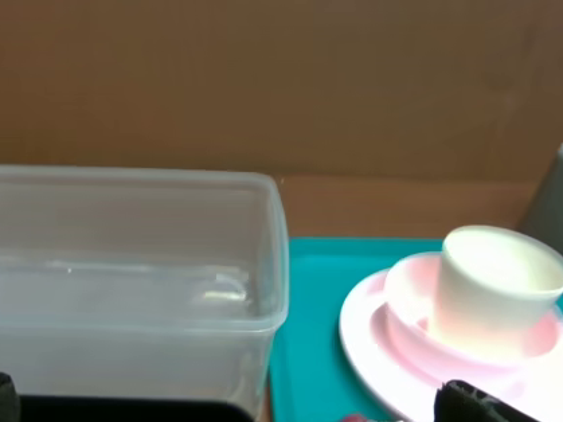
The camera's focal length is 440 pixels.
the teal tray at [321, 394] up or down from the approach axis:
down
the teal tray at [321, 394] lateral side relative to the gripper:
right
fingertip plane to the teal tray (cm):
16.2
